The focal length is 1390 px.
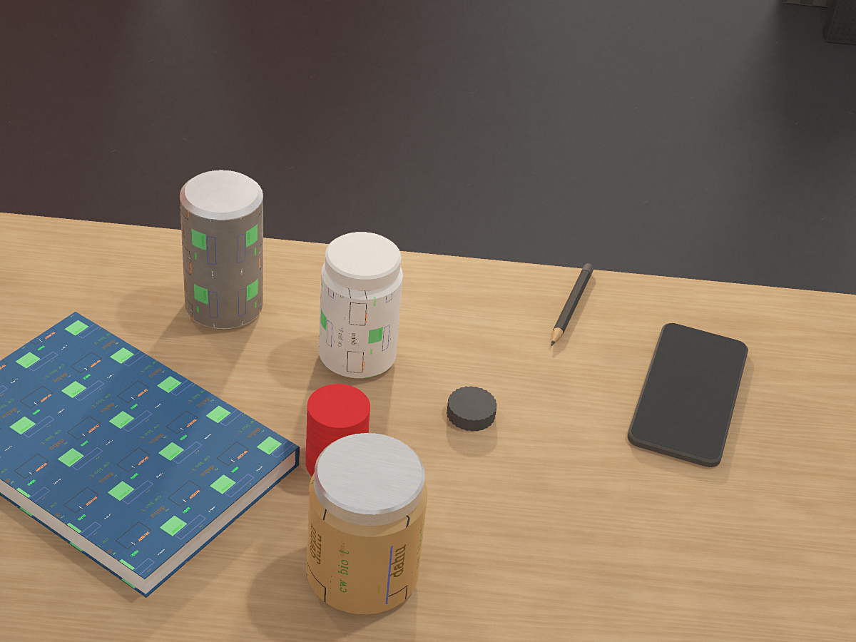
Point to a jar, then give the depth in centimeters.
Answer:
(360, 304), 108.1 centimeters

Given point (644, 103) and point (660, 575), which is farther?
point (644, 103)

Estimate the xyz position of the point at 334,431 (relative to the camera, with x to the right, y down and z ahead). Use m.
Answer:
(-0.068, 0.081, 1.012)

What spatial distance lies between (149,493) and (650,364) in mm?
431

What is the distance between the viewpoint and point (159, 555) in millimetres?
960

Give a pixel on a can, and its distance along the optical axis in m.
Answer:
(222, 249), 1.113 m

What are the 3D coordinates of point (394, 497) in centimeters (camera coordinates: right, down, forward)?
(-2.2, 11.4, 90.2)

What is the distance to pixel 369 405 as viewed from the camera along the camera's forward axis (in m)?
1.029

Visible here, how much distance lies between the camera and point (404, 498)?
90.1cm

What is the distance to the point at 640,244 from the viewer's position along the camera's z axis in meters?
2.771

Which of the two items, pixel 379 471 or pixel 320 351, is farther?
pixel 320 351

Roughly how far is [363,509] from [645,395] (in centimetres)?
33.6

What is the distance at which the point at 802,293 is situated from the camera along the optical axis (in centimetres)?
127.1

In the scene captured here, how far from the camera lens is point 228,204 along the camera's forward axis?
110.3 cm

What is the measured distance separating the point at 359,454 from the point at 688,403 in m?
0.331

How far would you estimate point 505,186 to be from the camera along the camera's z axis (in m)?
2.887

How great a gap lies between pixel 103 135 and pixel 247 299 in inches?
73.67

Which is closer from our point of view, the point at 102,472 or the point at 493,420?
the point at 102,472

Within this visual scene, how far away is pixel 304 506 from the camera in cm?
103.2
